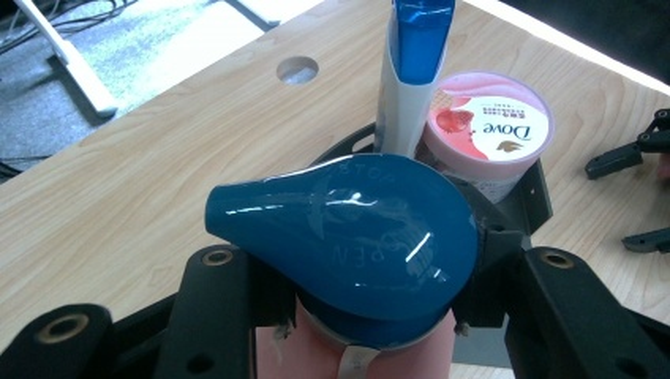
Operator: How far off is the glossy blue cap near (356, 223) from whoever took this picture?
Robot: Roughly 7 cm from the viewpoint.
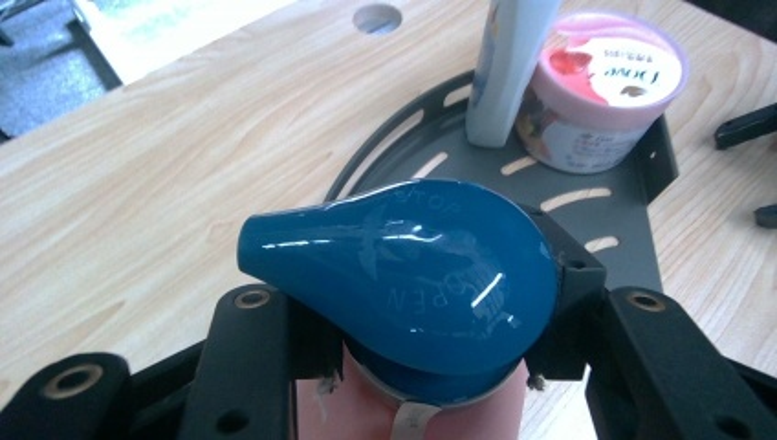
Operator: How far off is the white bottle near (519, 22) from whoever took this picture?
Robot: Roughly 21 cm from the viewpoint.
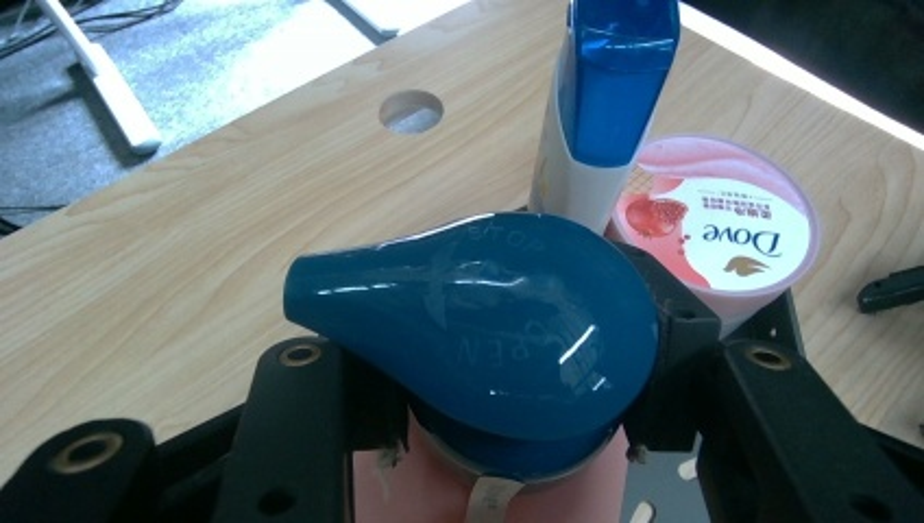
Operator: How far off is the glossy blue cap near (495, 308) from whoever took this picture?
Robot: Roughly 7 cm from the viewpoint.
